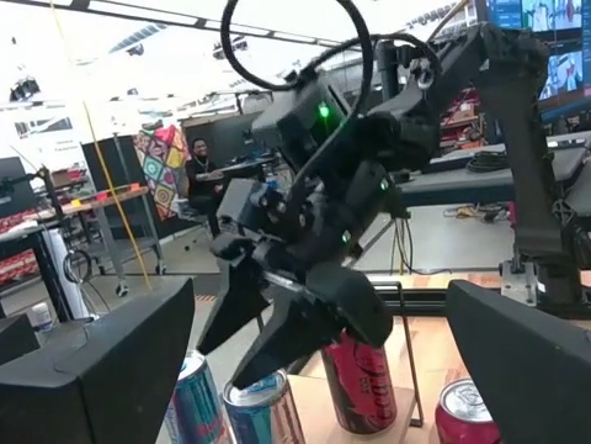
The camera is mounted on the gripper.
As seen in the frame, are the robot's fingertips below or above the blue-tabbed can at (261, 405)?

above

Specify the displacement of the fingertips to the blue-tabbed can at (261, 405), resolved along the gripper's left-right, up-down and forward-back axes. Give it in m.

left 0.028 meters; down 0.166 meters; forward 0.131 meters

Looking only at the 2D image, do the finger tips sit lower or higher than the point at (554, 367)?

higher

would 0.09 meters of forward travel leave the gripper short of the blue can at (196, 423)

yes

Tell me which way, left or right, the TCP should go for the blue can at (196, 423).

left

